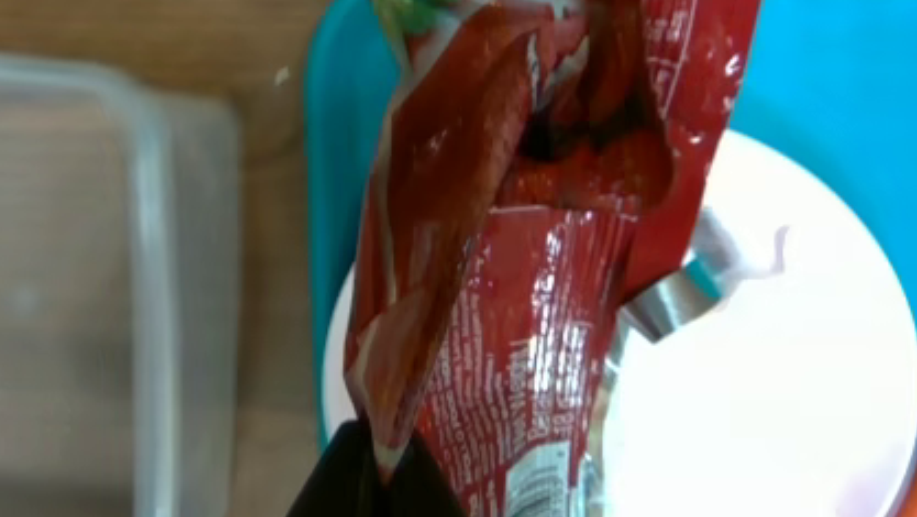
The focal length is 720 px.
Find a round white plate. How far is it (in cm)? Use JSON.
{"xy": [781, 214], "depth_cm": 21.3}
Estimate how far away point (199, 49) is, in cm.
25.3
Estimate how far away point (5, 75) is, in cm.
26.5
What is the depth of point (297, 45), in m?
0.249
